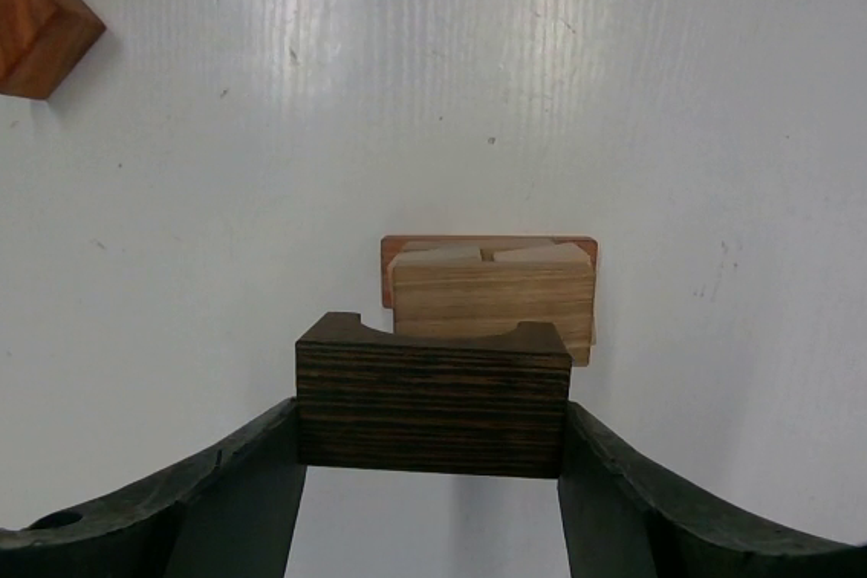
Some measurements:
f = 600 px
The dark brown notched block at column 448, row 405 appears at a camera distance of 13.0cm.
A grasp on the dark brown notched block at column 448, row 405 requires a jaw opening of about 2.9cm.
A ruler laid along the dark brown notched block at column 448, row 405 would read about 5.9cm.
